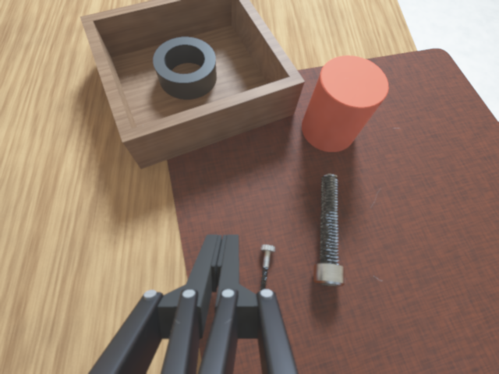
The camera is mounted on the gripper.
Q1. Would a move to the left bring the gripper in line with the cylinder? Reply YES or NO.
A1. NO.

Q2. how far is the roll of tape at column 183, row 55 off the gripper centerline, left or right?
A2. Left 4.0 cm.

Q3. What move in the gripper's own frame would carry the fingertips to the spot at column 296, row 258?
A3. Right 4.8 cm, down 1.7 cm and forward 1.4 cm.

